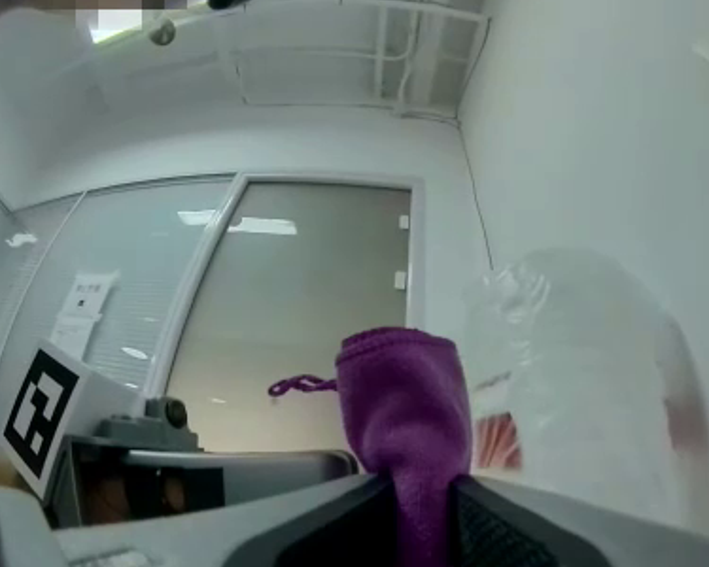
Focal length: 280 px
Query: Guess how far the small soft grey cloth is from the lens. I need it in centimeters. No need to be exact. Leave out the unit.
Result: small soft grey cloth not found
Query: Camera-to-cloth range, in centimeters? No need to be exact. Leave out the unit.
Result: 9
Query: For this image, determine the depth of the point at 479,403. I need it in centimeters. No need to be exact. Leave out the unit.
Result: 29
